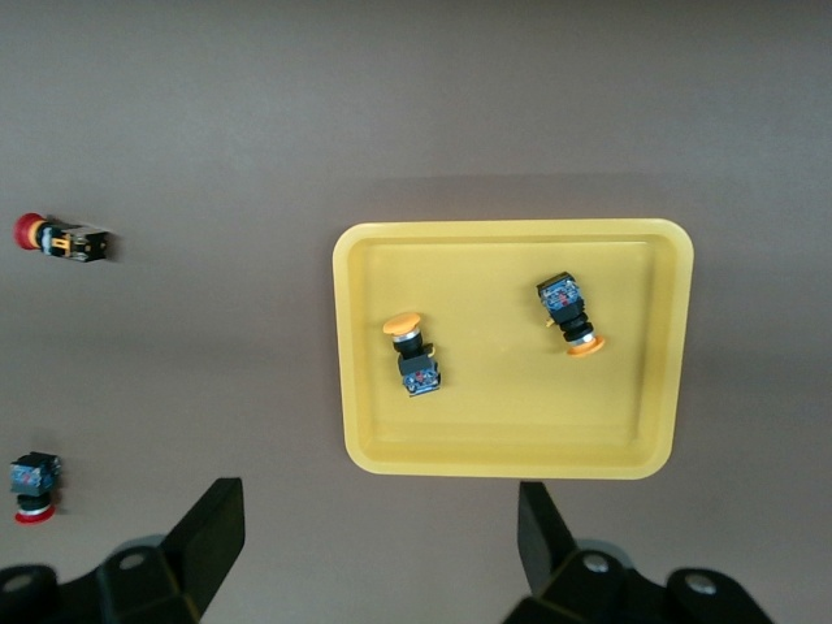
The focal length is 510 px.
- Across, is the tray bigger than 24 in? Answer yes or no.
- No.
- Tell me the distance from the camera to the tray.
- 21.4 in.
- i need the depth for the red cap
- 19.8 in.
